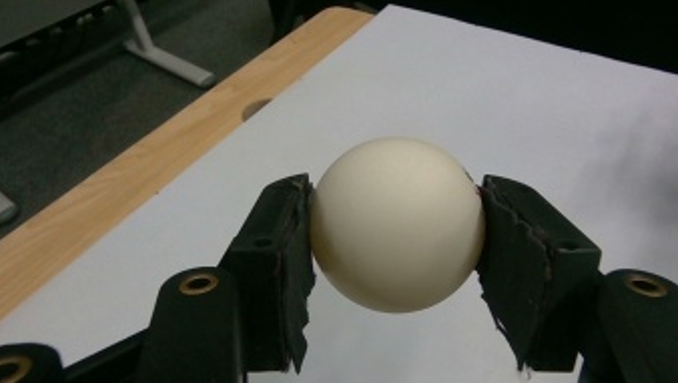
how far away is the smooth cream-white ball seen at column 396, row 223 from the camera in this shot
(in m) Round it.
Roughly 0.09 m.
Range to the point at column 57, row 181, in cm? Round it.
It's 130 cm away.
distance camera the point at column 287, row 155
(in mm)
Roughly 402 mm from the viewpoint.
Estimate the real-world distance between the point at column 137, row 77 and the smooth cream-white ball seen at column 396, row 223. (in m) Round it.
That's roughly 1.79 m.
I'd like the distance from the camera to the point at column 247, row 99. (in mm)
I'd estimate 499 mm.
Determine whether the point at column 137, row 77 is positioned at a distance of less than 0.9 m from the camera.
no
